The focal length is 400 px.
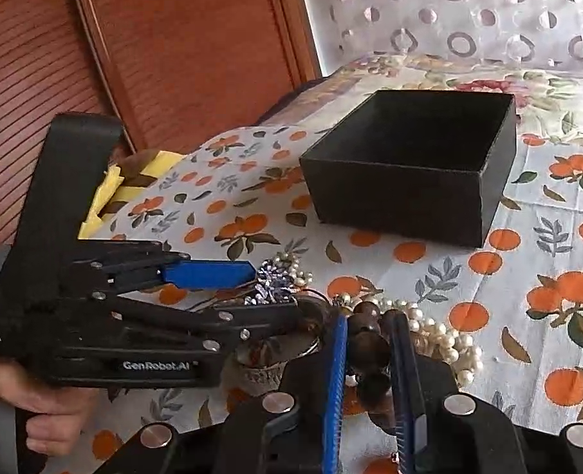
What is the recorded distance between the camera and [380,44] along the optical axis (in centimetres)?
206.3

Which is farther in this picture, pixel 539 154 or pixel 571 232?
pixel 539 154

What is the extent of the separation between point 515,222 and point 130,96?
0.945m

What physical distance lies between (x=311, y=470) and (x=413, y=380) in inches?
1.19

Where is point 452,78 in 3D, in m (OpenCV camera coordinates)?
(0.522, -0.538, 1.178)

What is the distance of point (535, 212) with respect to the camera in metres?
0.235

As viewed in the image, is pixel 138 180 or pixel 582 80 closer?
pixel 138 180

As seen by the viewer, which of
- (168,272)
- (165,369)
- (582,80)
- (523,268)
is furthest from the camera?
(582,80)

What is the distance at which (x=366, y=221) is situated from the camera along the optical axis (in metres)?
0.271

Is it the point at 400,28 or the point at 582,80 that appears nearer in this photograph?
the point at 582,80

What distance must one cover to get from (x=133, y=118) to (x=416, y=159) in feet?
2.704

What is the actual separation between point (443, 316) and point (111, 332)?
0.165 m

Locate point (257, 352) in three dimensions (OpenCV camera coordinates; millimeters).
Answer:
(-20, 62, 209)

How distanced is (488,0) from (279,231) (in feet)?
6.444

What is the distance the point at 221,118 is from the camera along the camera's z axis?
1172 mm

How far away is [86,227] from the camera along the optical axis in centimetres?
57.3

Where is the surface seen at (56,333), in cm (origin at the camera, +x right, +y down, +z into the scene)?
(-9.3, 3.6, 13.1)

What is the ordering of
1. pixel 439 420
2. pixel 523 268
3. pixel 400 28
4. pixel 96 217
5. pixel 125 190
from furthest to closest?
pixel 400 28 > pixel 125 190 > pixel 96 217 > pixel 523 268 > pixel 439 420

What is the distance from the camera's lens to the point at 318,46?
2.294 meters

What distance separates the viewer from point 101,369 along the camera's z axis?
14.1 centimetres

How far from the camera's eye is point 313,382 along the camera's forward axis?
8.6cm

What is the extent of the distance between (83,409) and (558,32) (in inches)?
85.71

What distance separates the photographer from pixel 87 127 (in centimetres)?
12.7
